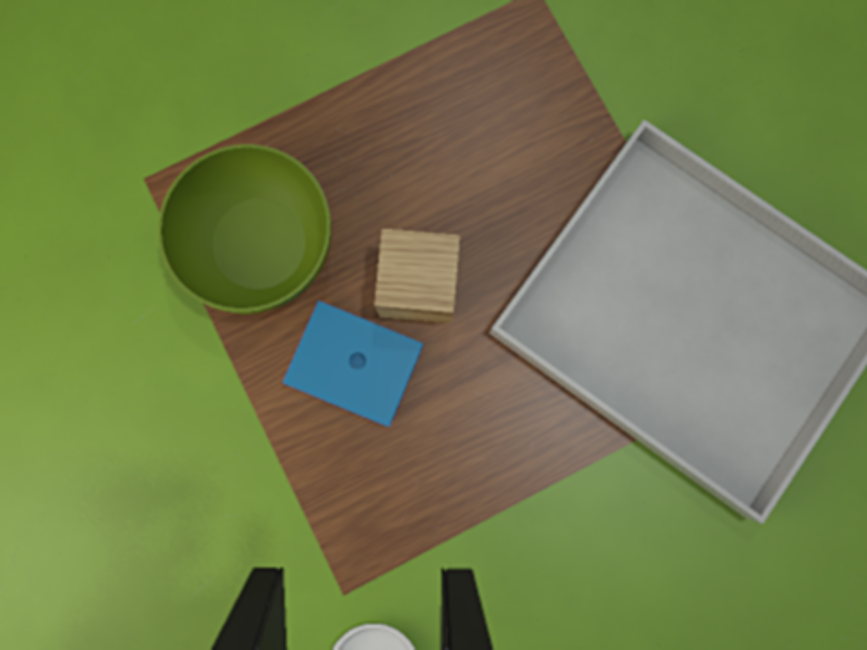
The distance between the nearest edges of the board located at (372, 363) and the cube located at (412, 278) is 6 millimeters.
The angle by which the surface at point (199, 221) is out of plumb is 43°.
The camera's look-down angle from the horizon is 82°.
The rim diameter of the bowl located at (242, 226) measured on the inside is 104 millimeters.
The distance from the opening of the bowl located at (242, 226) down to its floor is 42 millimeters.
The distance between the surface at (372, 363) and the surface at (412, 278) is 68 millimeters.
